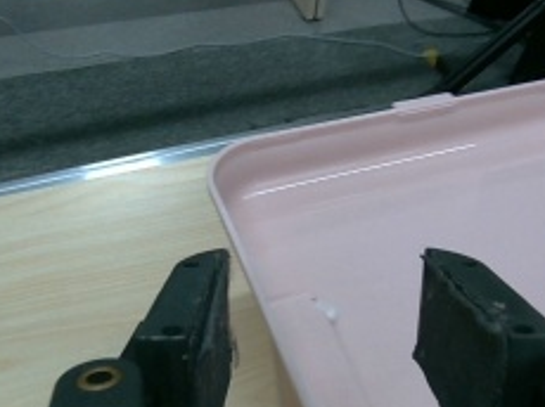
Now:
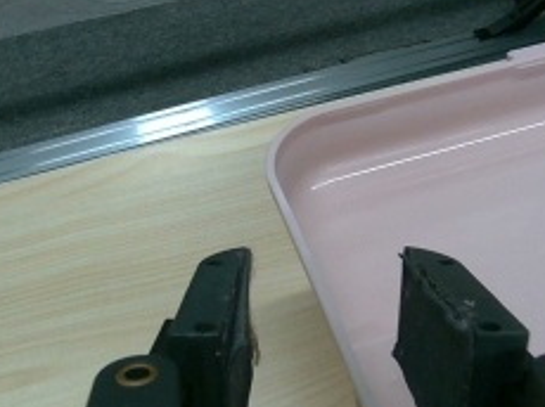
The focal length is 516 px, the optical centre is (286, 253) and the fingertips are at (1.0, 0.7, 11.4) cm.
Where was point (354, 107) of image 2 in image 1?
[274, 138]
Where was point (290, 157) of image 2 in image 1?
[225, 174]
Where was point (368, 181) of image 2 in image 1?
[290, 193]
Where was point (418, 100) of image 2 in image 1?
[325, 135]
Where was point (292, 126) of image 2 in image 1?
[226, 150]
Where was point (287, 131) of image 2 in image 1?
[222, 153]
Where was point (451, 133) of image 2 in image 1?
[353, 160]
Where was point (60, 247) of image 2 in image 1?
[23, 257]
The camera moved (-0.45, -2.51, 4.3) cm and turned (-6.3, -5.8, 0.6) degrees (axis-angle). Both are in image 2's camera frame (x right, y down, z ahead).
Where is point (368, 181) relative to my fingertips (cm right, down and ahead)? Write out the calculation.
In image 1: (290, 193)
Lens distortion: small
Without the rotation = (290, 193) rotated by (6.3, 5.8, -0.6) degrees = (342, 134)
Shift in y = 134 - 181 = -47 px
Pixels from centre = 134 - 253 = -119 px
Depth = (focal length × move down - pixels from centre × move ahead) / shift = (516 × (-2.51) - (-119) × 4.3) / (-47) = (-1295.16 - (-511.7)) / (-47) = -783.46 / (-47) = 16.7 cm
Right of the camera = (x - centre x) × depth / focal length = (368 - 286) × 16.7 / 516 = 2.7 cm
Down from the camera = (y - centre y) × depth / focal length = (181 - 253) × 16.7 / 516 = -2.3 cm
From the fingertips = (right, down, depth) - fingertips = (2.7, -2.3, 16.7) - (1.0, 0.7, 11.4) = (1.7, -3.0, 5.3) cm
Between the fingers? no
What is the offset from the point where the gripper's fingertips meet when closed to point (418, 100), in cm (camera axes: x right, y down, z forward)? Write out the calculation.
In image 1: (325, 135)
Lens distortion: small
Without the rotation = (325, 135) rotated by (6.3, 5.8, -0.6) degrees = (379, 71)
Shift in x = 379 - 418 = -39 px
Pixels from centre = 379 - 286 = 93 px
Depth = (focal length × move right - pixels from centre × move ahead) / shift = (516 × (-0.45) - 93 × 4.3) / (-39) = (-232.2 - 399.9) / (-39) = -632.1 / (-39) = 16.2 cm
Right of the camera = (x - centre x) × depth / focal length = (418 - 286) × 16.2 / 516 = 4.1 cm
Down from the camera = (y - centre y) × depth / focal length = (100 - 253) × 16.2 / 516 = -4.8 cm
From the fingertips = (right, down, depth) - fingertips = (4.1, -4.8, 16.2) - (1.0, 0.7, 11.4) = (3.1, -5.5, 4.8) cm
Between the fingers? no
